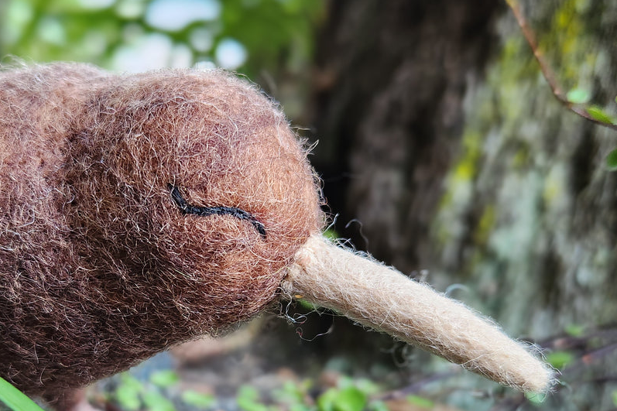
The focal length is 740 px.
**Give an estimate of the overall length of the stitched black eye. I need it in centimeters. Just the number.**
2.1

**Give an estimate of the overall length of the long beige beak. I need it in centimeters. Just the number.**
5.9

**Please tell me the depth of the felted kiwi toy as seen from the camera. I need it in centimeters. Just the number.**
15.9

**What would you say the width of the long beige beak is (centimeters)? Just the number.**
1.2

